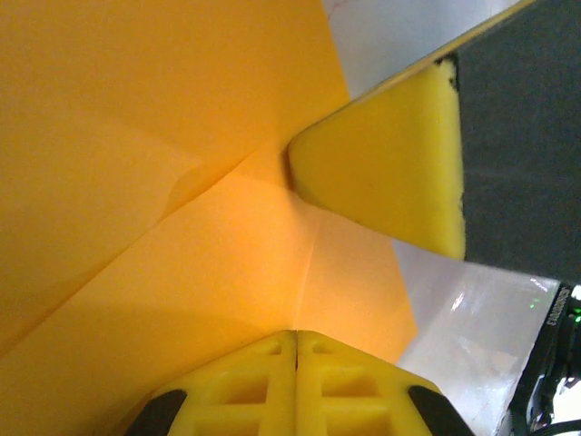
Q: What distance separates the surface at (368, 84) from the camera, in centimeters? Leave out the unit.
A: 10.3
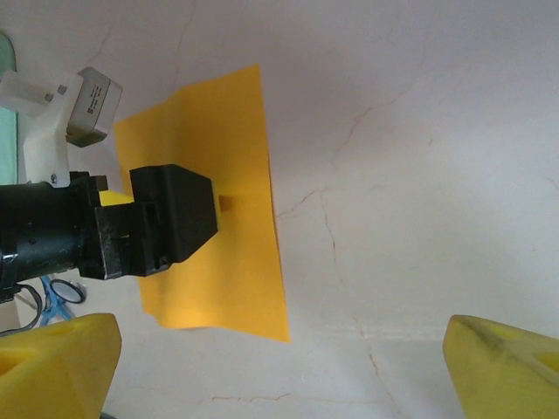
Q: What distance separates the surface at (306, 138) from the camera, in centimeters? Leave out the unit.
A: 21.6
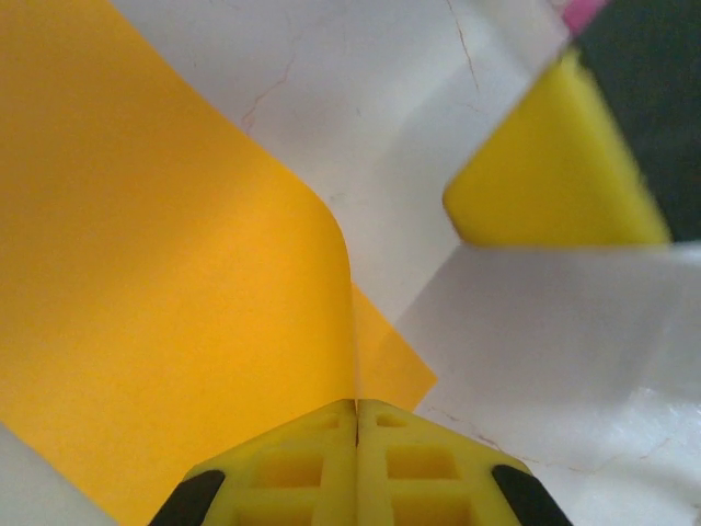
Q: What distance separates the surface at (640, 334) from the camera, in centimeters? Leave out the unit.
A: 20.2
